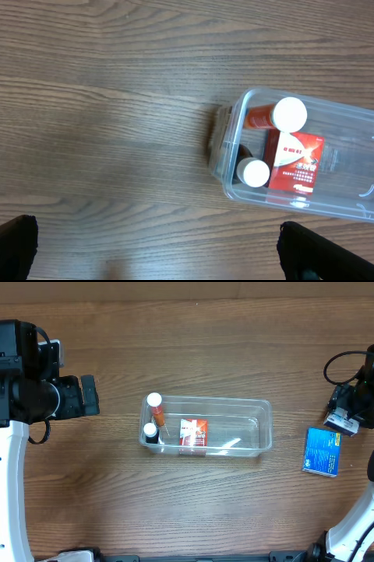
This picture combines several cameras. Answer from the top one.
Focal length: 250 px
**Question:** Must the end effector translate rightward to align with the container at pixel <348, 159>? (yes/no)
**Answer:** yes

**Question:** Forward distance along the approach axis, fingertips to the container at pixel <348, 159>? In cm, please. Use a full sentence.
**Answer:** Depth-wise, along the approach, the container at pixel <348, 159> lies in front of the fingers by 28.4 centimeters.

